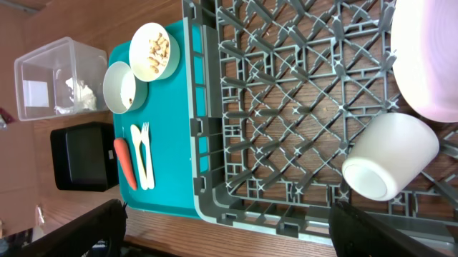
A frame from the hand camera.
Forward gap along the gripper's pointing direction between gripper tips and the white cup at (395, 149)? 13 cm
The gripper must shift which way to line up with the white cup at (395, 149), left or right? Right
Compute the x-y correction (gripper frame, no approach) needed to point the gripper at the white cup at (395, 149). Right 17 cm / down 5 cm
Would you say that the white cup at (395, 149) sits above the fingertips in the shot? Yes
